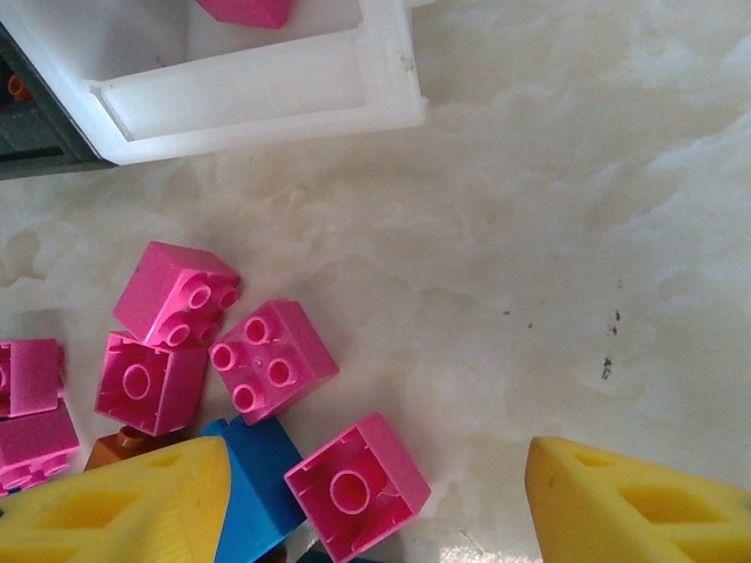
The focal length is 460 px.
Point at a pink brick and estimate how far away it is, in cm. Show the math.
Location: (360, 487)
Opposite edges: (310, 519), (409, 456)
Apparent size = √((409 − 310)² + (519 − 456)²) = 117 px
Real size ≈ 3.6 cm
Depth = focal length × real size / apparent size = 460 × 3.6 / 117 = 14.2 cm
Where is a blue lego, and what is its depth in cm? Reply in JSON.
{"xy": [264, 513], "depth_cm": 13.8}
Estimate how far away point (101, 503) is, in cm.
7.0
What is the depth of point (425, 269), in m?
0.159
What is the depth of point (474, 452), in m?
0.149
